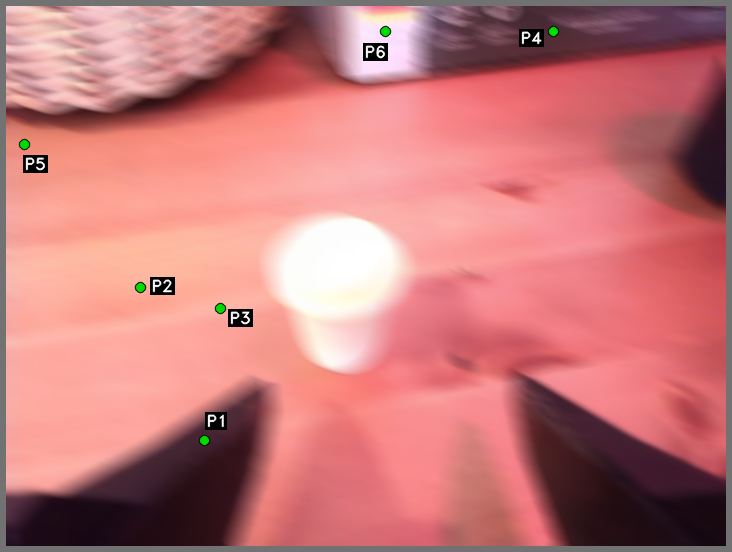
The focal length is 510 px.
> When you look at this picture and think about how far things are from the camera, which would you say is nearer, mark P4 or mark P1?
mark P1
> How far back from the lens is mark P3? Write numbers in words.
eighteen centimetres
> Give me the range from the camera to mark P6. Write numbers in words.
twenty-seven centimetres
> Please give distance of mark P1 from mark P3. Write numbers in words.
nine centimetres
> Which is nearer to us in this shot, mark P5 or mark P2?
mark P2
